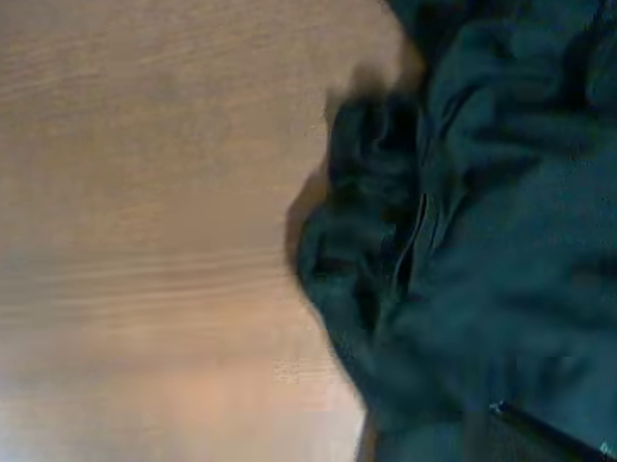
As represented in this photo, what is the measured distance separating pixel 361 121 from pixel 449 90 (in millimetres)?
59

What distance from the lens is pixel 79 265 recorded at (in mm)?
412

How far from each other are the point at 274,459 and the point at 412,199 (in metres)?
0.22

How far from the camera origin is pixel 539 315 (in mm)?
394

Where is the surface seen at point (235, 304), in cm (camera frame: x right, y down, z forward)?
(-5.6, 5.6, 41.5)

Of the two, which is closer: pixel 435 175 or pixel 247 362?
pixel 435 175

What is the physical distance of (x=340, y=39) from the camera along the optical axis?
1.330 ft

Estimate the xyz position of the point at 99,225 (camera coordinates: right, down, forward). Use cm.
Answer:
(-16.3, -0.5, 41.0)

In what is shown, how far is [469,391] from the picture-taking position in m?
0.40

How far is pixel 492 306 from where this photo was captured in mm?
394

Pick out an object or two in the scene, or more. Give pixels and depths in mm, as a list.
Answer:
- crumpled black clothes [558,213]: 374 mm

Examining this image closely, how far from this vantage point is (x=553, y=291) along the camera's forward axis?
394mm

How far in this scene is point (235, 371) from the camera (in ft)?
1.37

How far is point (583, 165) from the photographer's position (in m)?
0.36

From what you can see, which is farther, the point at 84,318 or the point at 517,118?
the point at 84,318

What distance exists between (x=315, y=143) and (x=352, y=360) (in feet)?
0.53

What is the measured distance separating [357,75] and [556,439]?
1.161 ft
